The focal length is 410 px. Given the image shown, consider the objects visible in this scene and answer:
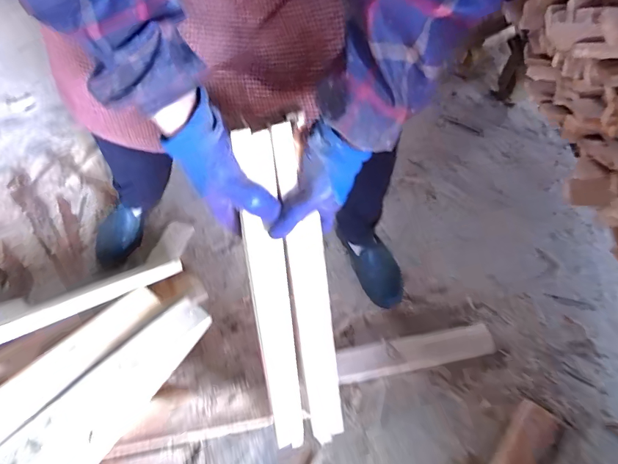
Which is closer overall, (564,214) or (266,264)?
(266,264)

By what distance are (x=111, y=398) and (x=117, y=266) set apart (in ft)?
1.130

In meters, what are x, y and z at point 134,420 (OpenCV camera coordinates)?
(-0.283, 0.306, 0.669)

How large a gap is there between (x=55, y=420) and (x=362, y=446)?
1.667ft

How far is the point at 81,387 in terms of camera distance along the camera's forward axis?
2.103 feet

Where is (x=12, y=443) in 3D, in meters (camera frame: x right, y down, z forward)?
(-0.416, 0.297, 0.578)

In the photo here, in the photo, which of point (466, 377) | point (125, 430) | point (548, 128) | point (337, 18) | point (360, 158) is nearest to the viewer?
point (360, 158)

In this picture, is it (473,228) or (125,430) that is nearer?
(125,430)

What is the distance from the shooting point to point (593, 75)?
711mm

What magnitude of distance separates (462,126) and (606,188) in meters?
0.493

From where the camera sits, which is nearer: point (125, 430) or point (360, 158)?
point (360, 158)

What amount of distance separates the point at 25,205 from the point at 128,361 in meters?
0.576

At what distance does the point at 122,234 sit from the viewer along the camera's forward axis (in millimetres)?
913

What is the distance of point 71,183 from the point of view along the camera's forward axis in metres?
1.034

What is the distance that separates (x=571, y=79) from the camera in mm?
783

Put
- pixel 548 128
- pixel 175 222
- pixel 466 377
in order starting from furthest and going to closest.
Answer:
1. pixel 548 128
2. pixel 175 222
3. pixel 466 377

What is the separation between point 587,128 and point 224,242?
2.543ft

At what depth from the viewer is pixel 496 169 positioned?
1.101 meters

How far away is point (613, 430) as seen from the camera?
0.791m

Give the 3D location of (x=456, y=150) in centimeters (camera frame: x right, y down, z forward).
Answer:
(40.3, -22.2, 112.8)

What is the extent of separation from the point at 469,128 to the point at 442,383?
73.5 centimetres

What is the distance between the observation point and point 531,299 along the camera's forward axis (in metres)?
0.918

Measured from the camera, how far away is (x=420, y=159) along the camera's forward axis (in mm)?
1113
